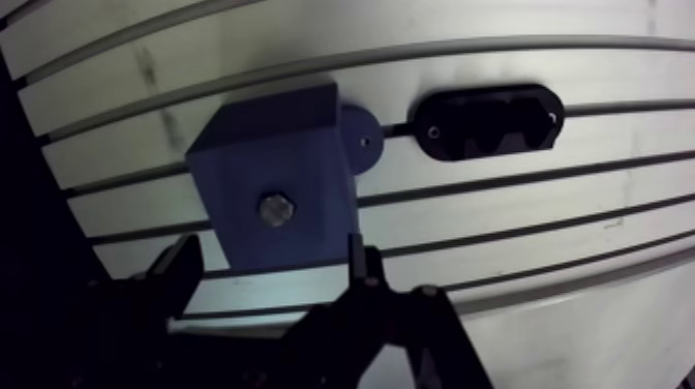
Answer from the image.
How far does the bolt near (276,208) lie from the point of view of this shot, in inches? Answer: 7.6in
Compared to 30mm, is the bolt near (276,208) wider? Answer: no
